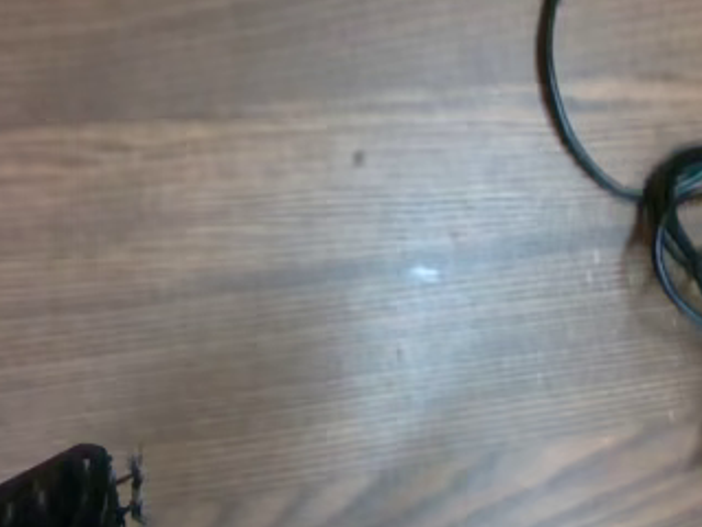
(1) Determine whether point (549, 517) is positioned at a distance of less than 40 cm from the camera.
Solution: yes
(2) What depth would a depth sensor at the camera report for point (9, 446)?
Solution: around 30.3 cm
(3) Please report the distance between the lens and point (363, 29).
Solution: around 32.6 cm
